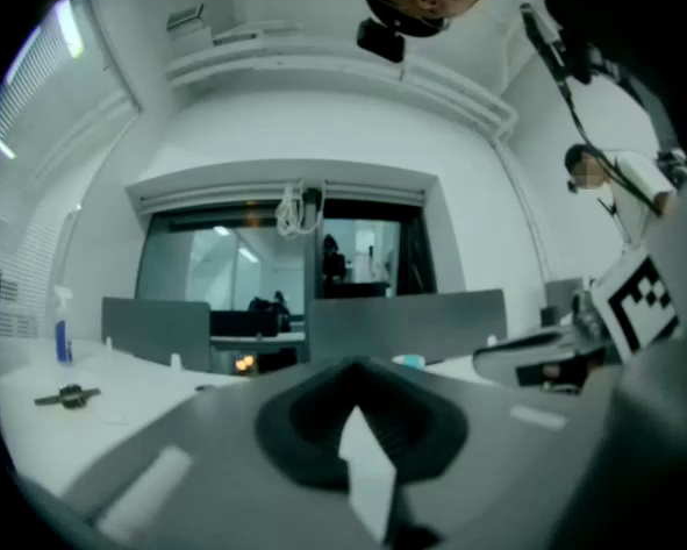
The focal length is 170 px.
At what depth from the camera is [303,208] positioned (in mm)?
1035

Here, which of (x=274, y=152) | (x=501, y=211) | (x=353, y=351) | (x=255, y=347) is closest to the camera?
(x=353, y=351)

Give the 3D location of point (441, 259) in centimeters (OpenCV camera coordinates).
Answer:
(60.2, -9.2, 98.3)

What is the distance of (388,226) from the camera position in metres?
1.48

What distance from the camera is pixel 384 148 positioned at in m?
0.93

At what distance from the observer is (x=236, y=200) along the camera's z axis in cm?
95.5

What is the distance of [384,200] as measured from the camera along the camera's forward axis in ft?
3.51

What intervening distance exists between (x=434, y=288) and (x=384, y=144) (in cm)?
99.0

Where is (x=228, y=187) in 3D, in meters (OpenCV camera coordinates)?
(-0.718, -0.534, 0.913)

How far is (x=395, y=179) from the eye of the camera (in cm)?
99.3

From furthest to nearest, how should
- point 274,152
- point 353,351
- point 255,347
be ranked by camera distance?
point 255,347 → point 274,152 → point 353,351

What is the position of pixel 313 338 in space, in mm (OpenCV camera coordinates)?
(-94, 197, 519)

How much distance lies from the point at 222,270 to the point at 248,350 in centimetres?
71.1

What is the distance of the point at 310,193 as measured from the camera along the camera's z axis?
3.447ft

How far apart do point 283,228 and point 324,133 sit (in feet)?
2.17

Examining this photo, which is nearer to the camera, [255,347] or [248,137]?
[248,137]

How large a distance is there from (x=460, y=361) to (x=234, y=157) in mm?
1433

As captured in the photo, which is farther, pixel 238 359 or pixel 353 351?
pixel 238 359

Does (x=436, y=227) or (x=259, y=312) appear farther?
(x=259, y=312)

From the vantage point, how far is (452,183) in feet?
3.13

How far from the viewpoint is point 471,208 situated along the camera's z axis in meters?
0.93

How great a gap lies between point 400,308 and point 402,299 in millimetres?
32

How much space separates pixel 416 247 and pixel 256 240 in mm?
1255
